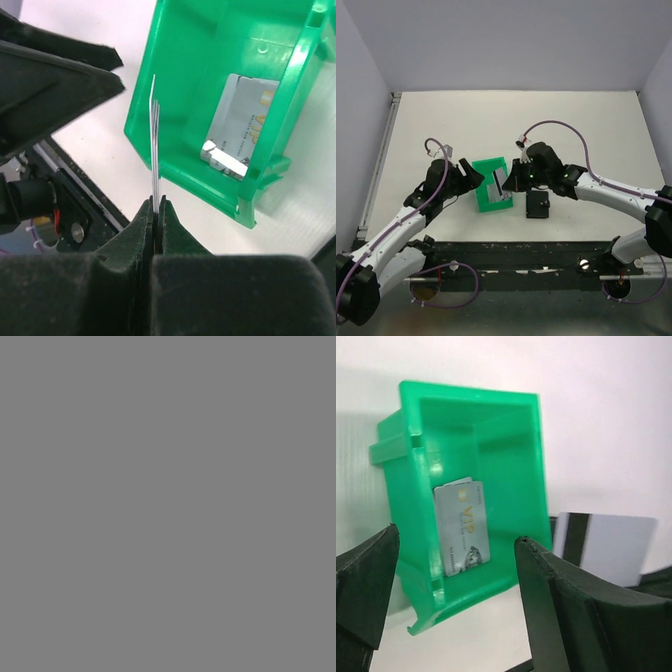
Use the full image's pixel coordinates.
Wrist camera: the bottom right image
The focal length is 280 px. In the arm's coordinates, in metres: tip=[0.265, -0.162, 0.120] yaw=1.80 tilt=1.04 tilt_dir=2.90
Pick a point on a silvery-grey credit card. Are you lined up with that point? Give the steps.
Silvery-grey credit card: at (463, 526)
Where the gripper would land if lowered straight down: (432, 537)
Offset right in the picture ≈ 0.078 m
Offset up in the picture ≈ 0.000 m
Picture right, in the arm's axes = (cos(yaw), sin(yaw)) = (cos(1.80), sin(1.80)) = (-0.227, 0.974)
Picture up, in the arm's axes = (-sin(yaw), cos(yaw)) = (-0.974, -0.227)
Move = offset right × picture right + offset up × picture up = 0.078 × (-0.227, 0.974) + 0.000 × (-0.974, -0.227) = (-0.018, 0.076) m
New position = tip + move = (0.265, -0.162) + (-0.018, 0.076) = (0.247, -0.086) m
Length of the move = √((-0.018)² + 0.076²) = 0.078 m
Lined up (within 0.02 m)? 0.078 ≥ 0.02, so no
